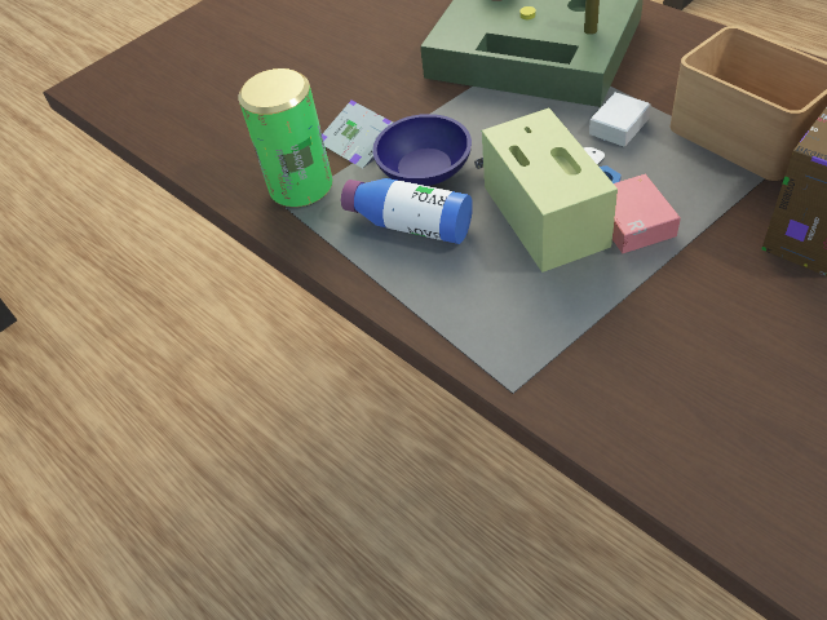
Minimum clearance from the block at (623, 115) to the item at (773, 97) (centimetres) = 2.2 cm
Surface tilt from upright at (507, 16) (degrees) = 90 deg
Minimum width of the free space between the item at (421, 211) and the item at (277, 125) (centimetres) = 3.3 cm
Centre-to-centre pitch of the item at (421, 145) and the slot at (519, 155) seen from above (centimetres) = 11.8 cm
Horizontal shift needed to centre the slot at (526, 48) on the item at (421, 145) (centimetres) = 17.6 cm
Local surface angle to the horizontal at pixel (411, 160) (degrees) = 1 deg
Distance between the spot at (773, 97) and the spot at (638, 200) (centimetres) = 20.5 cm
